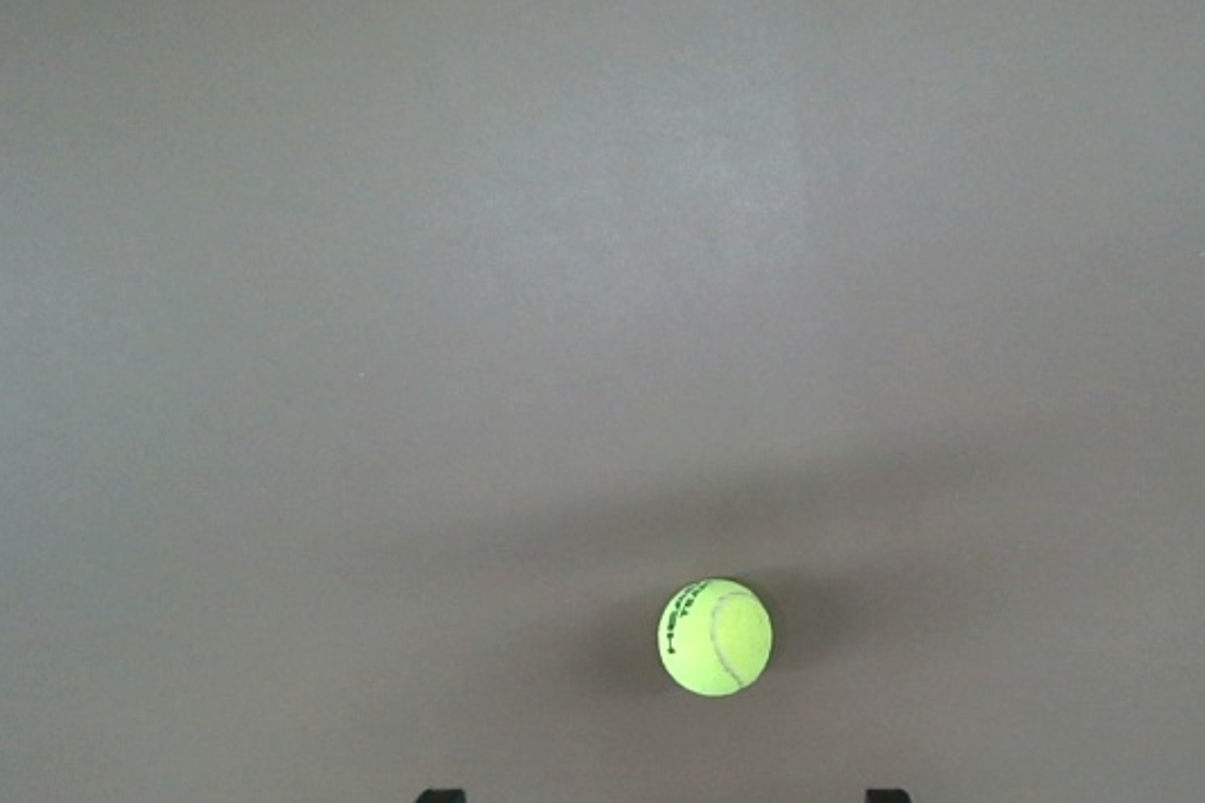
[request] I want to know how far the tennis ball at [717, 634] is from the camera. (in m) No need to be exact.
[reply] Looks like 0.48 meters.
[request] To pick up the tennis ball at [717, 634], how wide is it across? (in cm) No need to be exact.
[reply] About 6 centimeters, judging by the image.
